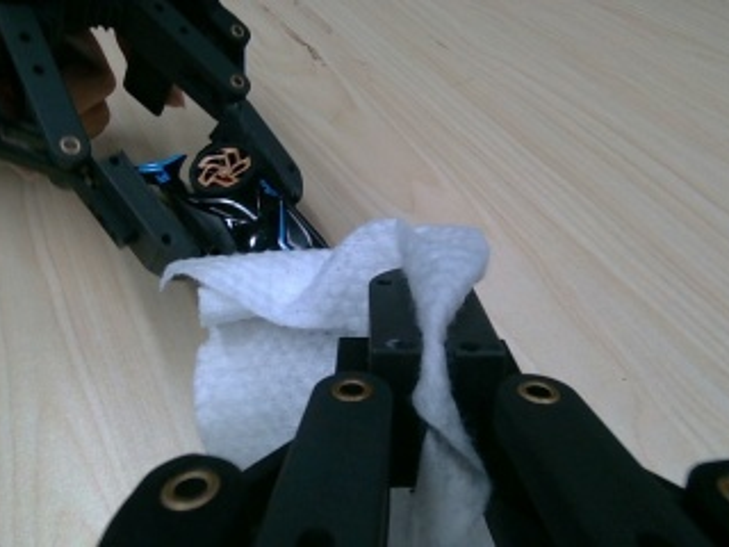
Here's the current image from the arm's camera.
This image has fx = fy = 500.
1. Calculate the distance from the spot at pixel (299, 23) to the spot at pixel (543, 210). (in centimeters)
23.0 cm
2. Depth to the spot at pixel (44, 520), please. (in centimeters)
15.1 cm
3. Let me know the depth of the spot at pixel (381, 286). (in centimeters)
9.0 cm
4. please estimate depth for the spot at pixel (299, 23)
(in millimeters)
353 mm
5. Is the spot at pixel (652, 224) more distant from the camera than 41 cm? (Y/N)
N
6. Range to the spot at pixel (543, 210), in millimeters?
237 mm
